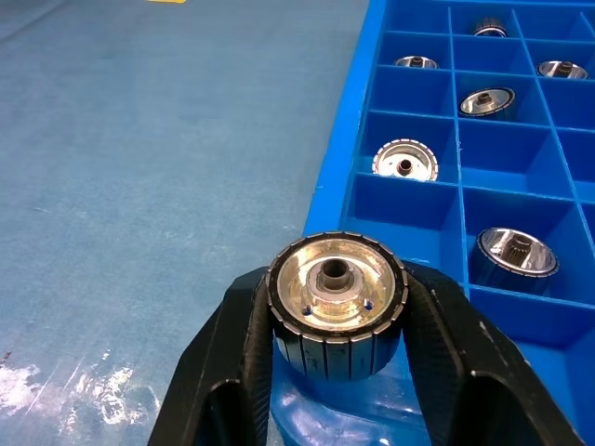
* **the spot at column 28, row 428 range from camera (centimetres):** 15.0
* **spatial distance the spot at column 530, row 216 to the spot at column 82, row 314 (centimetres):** 23.0
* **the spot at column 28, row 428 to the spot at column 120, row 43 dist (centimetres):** 35.3
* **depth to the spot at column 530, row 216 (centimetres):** 18.2
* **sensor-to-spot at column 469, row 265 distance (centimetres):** 17.4
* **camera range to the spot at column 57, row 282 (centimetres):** 19.5
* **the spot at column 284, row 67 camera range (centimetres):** 33.0
